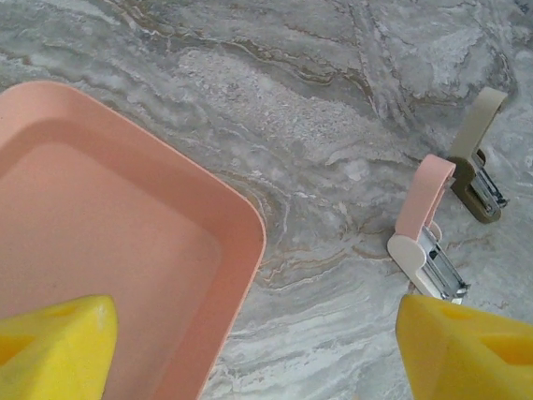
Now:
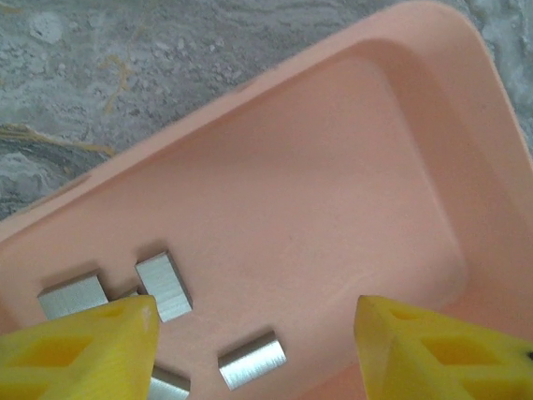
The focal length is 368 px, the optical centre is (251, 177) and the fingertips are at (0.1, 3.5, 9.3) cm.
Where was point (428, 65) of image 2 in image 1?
[78, 122]
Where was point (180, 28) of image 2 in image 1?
out of view
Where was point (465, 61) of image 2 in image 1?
[85, 107]
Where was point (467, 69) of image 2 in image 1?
[90, 111]
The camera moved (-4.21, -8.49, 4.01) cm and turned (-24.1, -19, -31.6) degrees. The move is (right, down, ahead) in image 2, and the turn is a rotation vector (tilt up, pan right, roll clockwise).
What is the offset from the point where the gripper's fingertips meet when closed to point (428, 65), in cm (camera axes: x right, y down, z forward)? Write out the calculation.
Same point in image 1: (78, 122)
Lens distortion: small
With the camera's turn undone = (78, 122) rotated by (24.1, 19, 31.6) degrees = (292, -104)
Shift in y = -104 − 65 = -169 px
Pixels from centre = -104 − 177 = -281 px
Depth = (focal length × move down − pixels from centre × move ahead) / shift = (368 × (-8.49) − (-281) × 4.01) / (-169) = (-3124.32 − (-1126.81)) / (-169) = -1997.51 / (-169) = 11.8 cm
Right of the camera = (x − centre x) × depth / focal length = (428 − 251) × 11.8 / 368 = 5.7 cm
Down from the camera = (y − centre y) × depth / focal length = (65 − 177) × 11.8 / 368 = -3.6 cm
From the fingertips = (right, down, depth) − fingertips = (5.7, -3.6, 11.8) − (0.1, 3.5, 9.3) = (5.6, -7.1, 2.5) cm
Between the fingers? no
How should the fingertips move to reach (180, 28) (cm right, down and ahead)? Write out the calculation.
Same point in image 1: out of view, so can't triangulate
Estimated depth ≈ 12.9 cm
Right of the camera = (x − centre x) × depth / focal length = (180 − 251) × 12.9 / 368 = -2.5 cm
Down from the camera = (y − centre y) × depth / focal length = (28 − 177) × 12.9 / 368 = -5.2 cm
From the fingertips = (right, down, depth) − fingertips = (-2.5, -5.2, 12.9) − (0.1, 3.5, 9.3) = (-2.6, -8.7, 3.6) cm
Between the fingers? no
